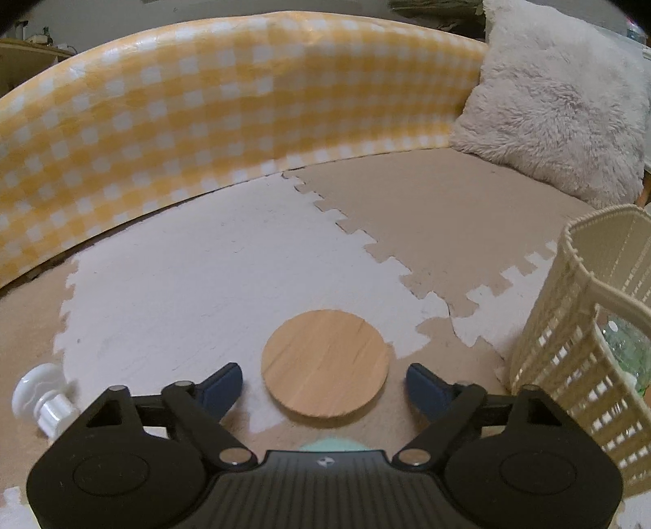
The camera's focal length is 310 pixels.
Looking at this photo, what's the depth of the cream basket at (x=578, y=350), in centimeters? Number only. 8.7
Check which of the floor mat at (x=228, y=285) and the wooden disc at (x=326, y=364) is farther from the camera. floor mat
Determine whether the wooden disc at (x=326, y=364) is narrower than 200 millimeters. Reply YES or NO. YES
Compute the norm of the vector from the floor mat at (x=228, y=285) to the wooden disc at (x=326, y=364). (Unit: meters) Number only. 0.114
